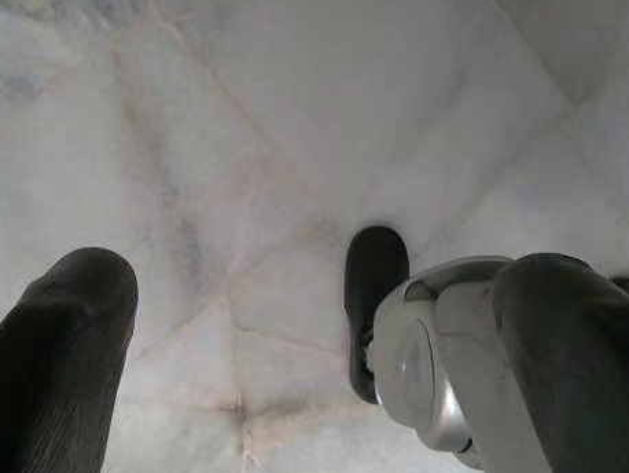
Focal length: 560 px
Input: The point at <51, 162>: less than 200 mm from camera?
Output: no
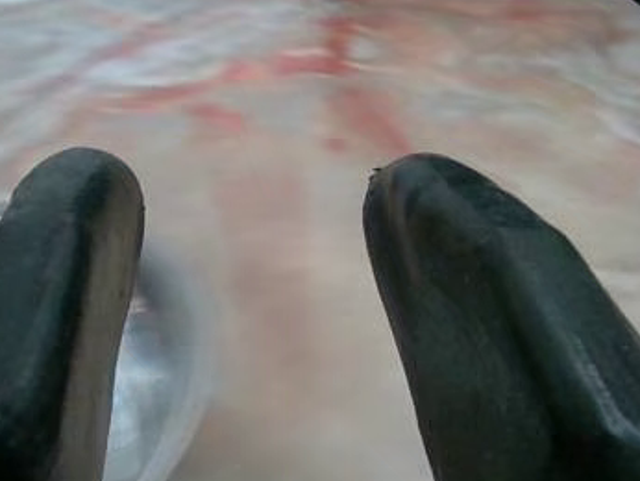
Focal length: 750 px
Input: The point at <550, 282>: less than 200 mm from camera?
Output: yes
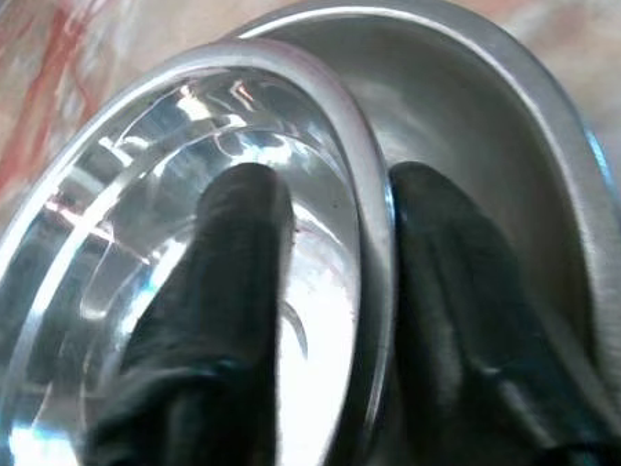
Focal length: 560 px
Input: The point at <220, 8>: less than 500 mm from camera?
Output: yes
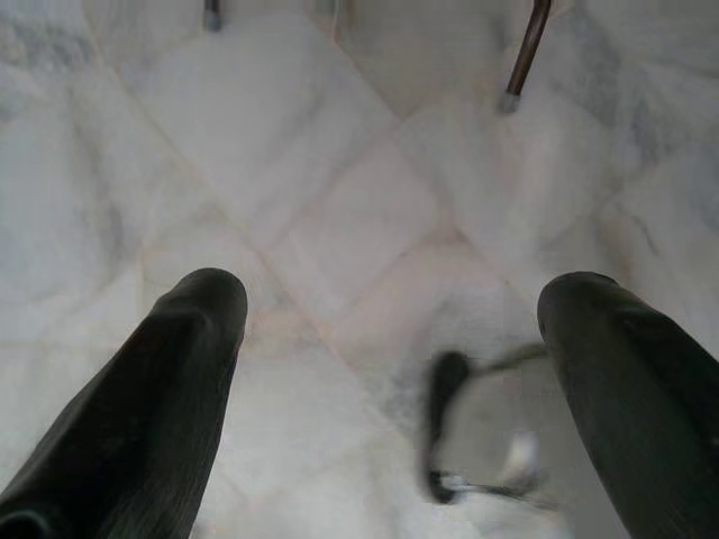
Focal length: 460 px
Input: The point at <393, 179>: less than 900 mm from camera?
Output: yes
